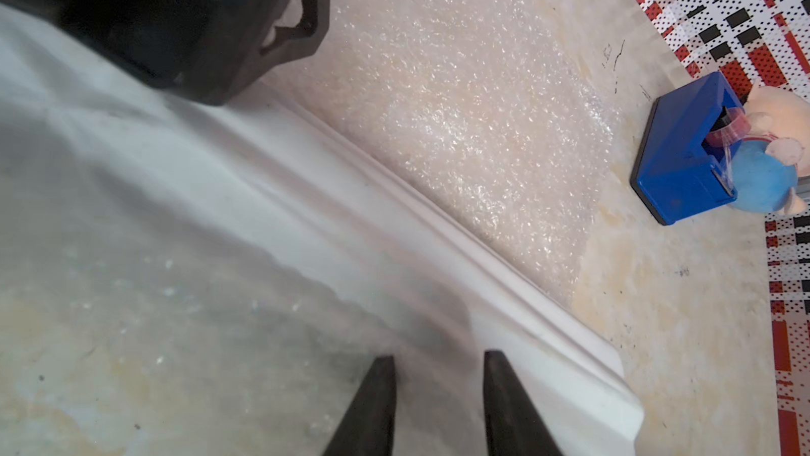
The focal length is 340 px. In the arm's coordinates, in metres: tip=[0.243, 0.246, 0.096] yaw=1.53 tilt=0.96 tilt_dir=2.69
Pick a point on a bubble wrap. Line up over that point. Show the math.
Bubble wrap: pixel (440, 76)
Spot straight below the gripper: (346, 363)
Gap right in the picture ≈ 0.048 m
Gap up in the picture ≈ 0.175 m
Picture right, in the arm's axes = (cos(yaw), sin(yaw)) = (cos(1.53), sin(1.53)) = (0.041, 0.999)
Picture up, in the arm's axes = (-sin(yaw), cos(yaw)) = (-0.999, 0.041)
Move = gap right · picture right + gap up · picture up = 0.048 · (0.041, 0.999) + 0.175 · (-0.999, 0.041) = (-0.173, 0.055) m
New position = tip + move = (0.243, 0.246) + (-0.173, 0.055) = (0.070, 0.301) m
Distance to move = √((-0.173)² + 0.055²) = 0.182 m
Already lined up (within 0.02 m)? 0.182 ≥ 0.02, so no
